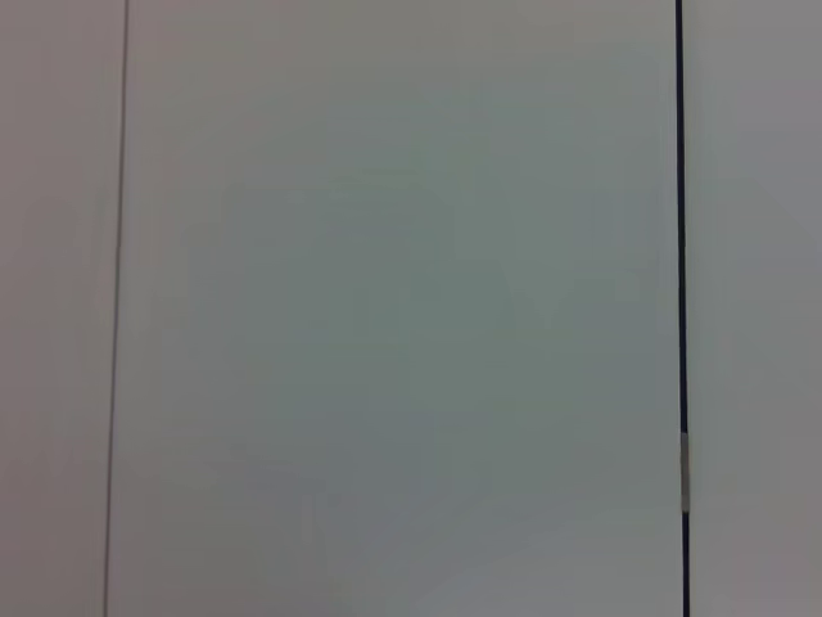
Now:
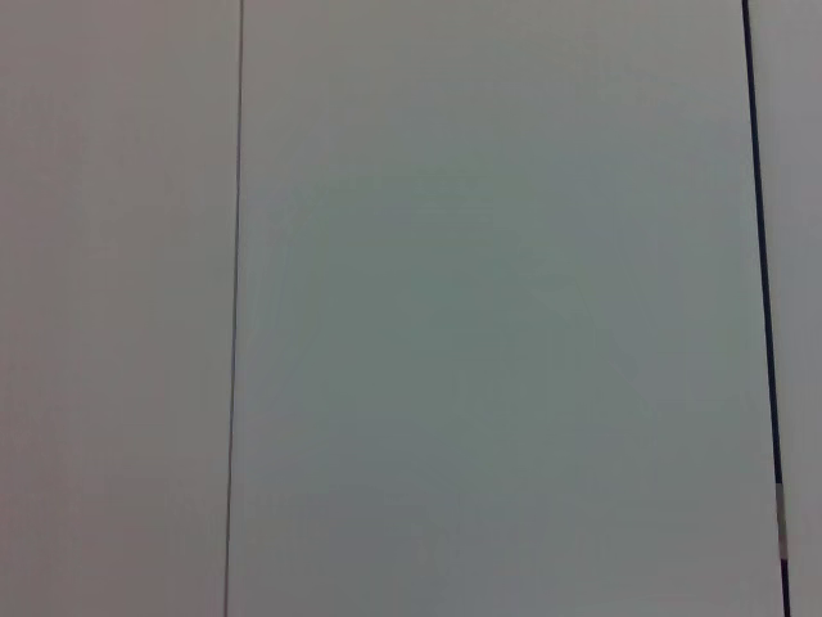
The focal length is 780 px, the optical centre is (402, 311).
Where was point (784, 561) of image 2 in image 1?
[685, 513]
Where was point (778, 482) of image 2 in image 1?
[684, 432]
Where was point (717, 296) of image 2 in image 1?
[631, 234]
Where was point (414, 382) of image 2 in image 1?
[312, 321]
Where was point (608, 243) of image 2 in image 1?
[521, 174]
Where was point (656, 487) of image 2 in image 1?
[560, 435]
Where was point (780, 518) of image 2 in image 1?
[684, 468]
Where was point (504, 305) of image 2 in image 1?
[409, 239]
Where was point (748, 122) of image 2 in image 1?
[673, 45]
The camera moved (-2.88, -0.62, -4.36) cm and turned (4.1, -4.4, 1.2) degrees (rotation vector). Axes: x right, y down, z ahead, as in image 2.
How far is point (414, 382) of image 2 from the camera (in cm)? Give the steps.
Match in image 1: (312, 321)
Lens distortion: small
Without the rotation = (312, 321) rotated by (-4.1, 4.4, -1.2) degrees = (373, 378)
Shift in x = 373 - 414 = -41 px
Pixels from centre = 373 - 402 = -29 px
Depth = (focal length * move right - pixels from centre * move ahead) / shift = (780 * (-2.88) - (-29) * (-4.36)) / (-41) = (-2246.4 - 126.44) / (-41) = -2372.84 / (-41) = 57.9 cm
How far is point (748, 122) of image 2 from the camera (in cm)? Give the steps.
Match in image 1: (673, 45)
Lens distortion: small
Without the rotation = (673, 45) rotated by (-4.1, 4.4, -1.2) degrees = (730, 93)
Shift in y = 93 - 122 = -29 px
Pixels from centre = 93 - 311 = -218 px
Depth = (focal length * move down - pixels from centre * move ahead) / shift = (780 * (-0.62) - (-218) * (-4.36)) / (-29) = (-483.6 - 950.48) / (-29) = -1434.08 / (-29) = 49.5 cm
